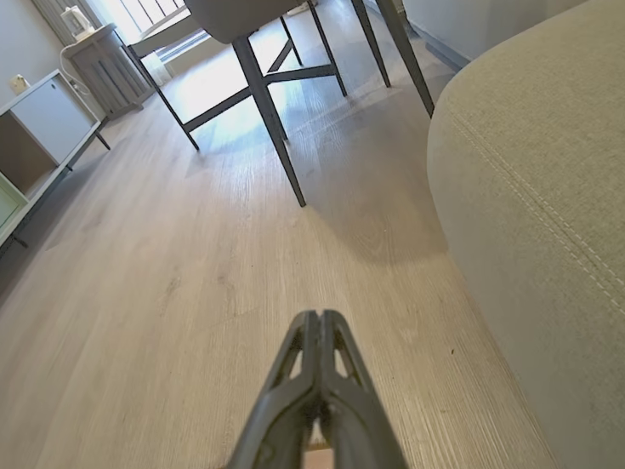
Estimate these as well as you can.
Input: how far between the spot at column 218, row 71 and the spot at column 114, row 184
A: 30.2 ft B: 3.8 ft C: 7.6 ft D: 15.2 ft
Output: B
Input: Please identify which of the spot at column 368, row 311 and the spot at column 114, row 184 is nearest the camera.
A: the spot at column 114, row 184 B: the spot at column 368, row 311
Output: B
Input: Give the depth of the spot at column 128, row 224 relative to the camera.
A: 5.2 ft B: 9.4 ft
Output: A
